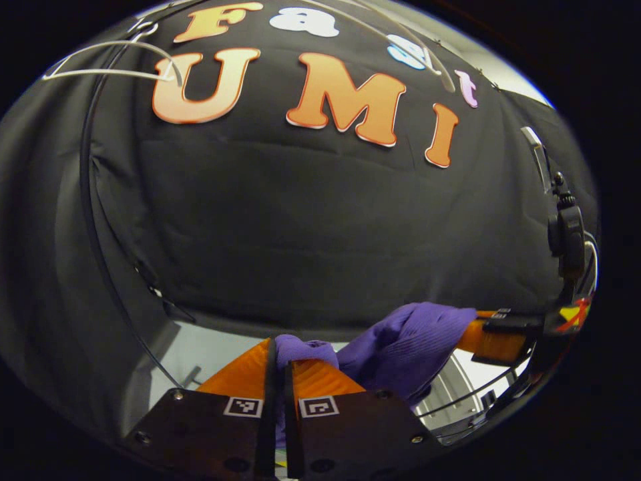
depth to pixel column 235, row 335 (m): 0.908
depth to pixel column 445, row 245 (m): 0.818
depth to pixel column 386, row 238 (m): 0.767
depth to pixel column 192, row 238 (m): 0.652
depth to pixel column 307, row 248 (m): 0.739
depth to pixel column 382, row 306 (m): 0.974
